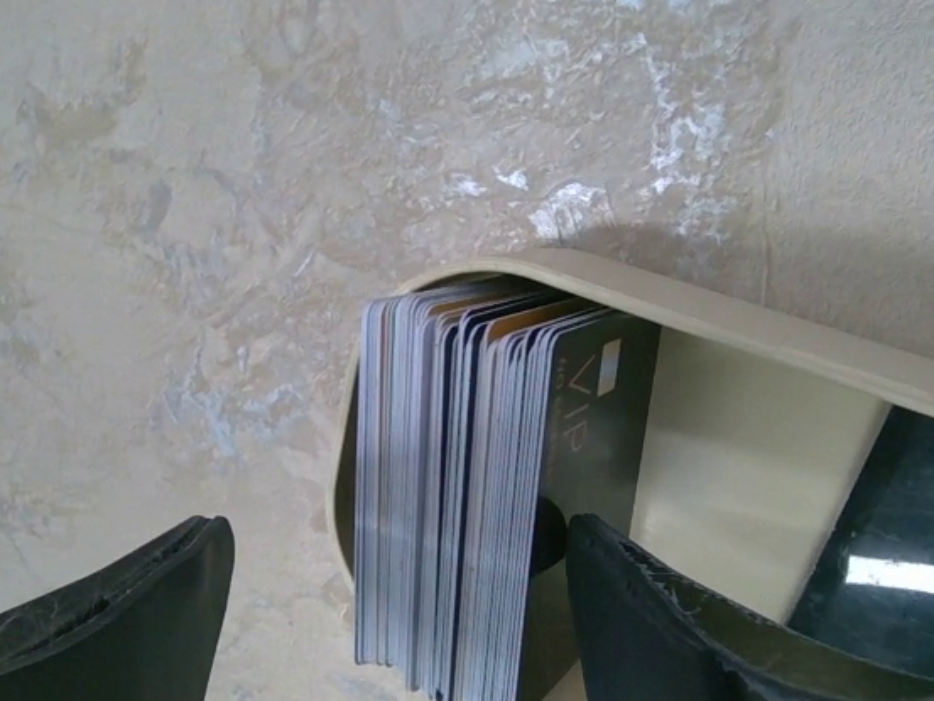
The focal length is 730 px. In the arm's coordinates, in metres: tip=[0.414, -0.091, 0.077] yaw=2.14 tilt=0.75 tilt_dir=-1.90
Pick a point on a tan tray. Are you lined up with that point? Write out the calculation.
Tan tray: at (779, 389)
Going straight down, the gripper lands at: (399, 529)
Offset right in the picture ≈ 0.064 m
Offset up in the picture ≈ 0.026 m
Picture right, in the arm's axes = (cos(yaw), sin(yaw)) = (cos(2.14), sin(2.14)) = (-0.539, 0.842)
Picture up, in the arm's axes = (-sin(yaw), cos(yaw)) = (-0.842, -0.539)
Move = offset right × picture right + offset up × picture up = 0.064 × (-0.539, 0.842) + 0.026 × (-0.842, -0.539) = (-0.056, 0.040) m
Goal = tip + move = (0.414, -0.091) + (-0.056, 0.040) = (0.358, -0.051) m
Length of the move = √((-0.056)² + 0.040²) = 0.069 m
Lined up (within 0.02 m)? 0.069 ≥ 0.02, so no
